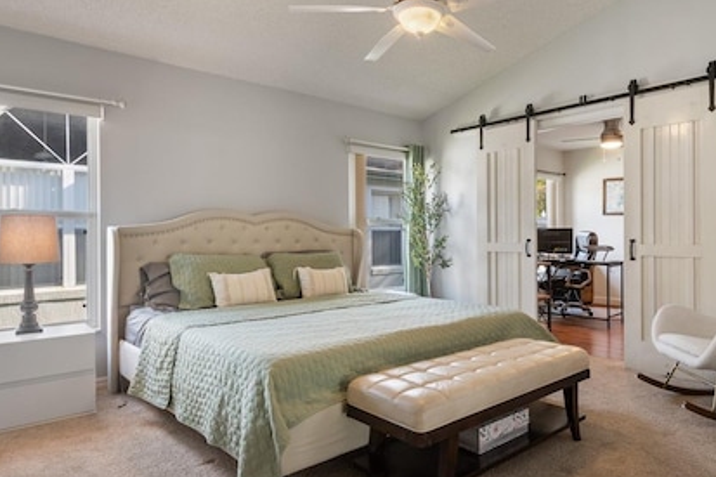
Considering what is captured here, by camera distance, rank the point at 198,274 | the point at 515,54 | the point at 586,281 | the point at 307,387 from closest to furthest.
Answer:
the point at 307,387 < the point at 198,274 < the point at 515,54 < the point at 586,281

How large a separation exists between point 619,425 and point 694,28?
119 inches

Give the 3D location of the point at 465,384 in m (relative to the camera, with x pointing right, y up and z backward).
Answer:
(0.47, -0.62, -2.16)

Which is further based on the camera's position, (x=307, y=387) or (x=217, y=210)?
(x=217, y=210)

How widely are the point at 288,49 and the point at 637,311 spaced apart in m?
3.62

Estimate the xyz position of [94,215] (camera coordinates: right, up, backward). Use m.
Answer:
(-1.95, 0.17, -4.07)

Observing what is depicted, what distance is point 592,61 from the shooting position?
4.32 m

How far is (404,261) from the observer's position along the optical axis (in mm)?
5922

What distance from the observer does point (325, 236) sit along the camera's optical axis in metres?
5.05

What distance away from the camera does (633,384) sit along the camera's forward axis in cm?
364

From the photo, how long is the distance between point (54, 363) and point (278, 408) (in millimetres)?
1860

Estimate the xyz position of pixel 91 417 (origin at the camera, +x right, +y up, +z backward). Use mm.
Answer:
(-1623, -1099, -3372)

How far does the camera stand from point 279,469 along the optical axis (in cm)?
212

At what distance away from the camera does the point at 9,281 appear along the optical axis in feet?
12.5

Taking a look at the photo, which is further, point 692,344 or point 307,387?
point 692,344

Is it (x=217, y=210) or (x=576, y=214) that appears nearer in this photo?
(x=217, y=210)

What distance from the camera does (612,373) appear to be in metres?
3.93

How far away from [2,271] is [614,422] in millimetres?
4149

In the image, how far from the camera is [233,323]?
314 centimetres

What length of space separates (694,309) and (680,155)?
3.91 feet

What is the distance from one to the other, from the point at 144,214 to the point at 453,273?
323 cm

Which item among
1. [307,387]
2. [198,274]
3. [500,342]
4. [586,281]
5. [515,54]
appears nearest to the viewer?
[307,387]

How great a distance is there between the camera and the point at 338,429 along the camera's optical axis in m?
2.33
